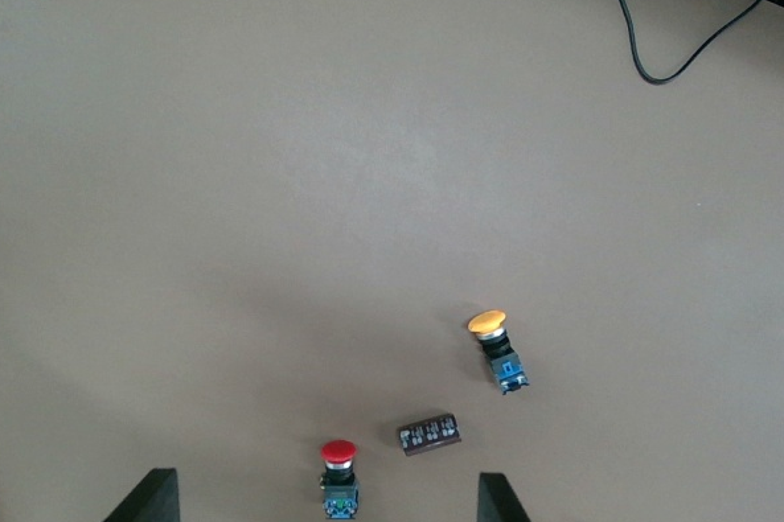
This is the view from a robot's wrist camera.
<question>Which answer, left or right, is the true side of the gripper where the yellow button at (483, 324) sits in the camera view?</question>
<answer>right</answer>
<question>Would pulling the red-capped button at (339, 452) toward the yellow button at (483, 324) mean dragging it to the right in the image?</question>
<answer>yes</answer>
